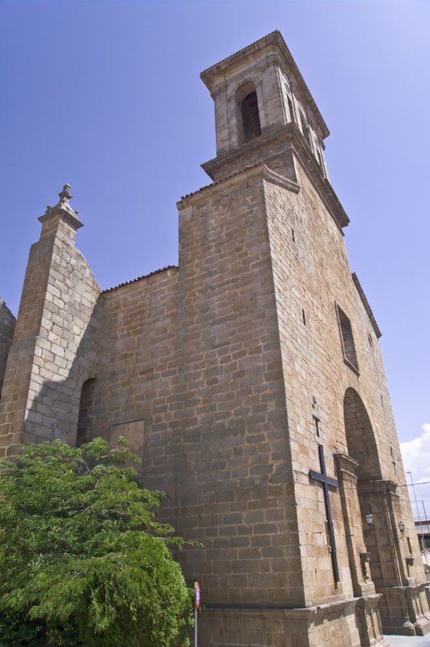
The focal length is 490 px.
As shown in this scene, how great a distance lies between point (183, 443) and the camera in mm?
8766

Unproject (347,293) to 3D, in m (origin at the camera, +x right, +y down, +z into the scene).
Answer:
(4.15, -0.95, 15.39)

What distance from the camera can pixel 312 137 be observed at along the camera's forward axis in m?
18.4

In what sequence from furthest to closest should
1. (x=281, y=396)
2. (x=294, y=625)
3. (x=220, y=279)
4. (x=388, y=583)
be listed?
(x=388, y=583), (x=220, y=279), (x=281, y=396), (x=294, y=625)

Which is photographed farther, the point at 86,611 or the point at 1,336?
the point at 1,336

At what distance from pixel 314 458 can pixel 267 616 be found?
264 cm

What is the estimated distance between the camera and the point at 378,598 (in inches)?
384

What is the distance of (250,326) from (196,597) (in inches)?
175

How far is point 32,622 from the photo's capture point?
20.9 ft

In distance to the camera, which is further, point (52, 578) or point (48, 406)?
point (48, 406)

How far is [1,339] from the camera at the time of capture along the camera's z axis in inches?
402

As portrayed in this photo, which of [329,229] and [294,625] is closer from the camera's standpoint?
[294,625]

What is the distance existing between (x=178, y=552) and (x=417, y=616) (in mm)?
7708

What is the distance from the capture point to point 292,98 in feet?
55.8

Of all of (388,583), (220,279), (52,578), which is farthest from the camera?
(388,583)

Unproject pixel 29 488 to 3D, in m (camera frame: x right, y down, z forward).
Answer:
(-2.53, 2.25, 6.69)

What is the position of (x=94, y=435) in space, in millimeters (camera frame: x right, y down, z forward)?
(-2504, 2336, 10219)

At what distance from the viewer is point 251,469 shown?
25.6 ft

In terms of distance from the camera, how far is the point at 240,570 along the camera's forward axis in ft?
24.1

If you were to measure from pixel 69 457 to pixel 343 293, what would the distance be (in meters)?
9.89

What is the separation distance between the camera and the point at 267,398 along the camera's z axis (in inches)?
320

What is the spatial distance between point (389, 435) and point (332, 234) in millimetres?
6722

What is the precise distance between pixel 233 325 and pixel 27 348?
3960 mm
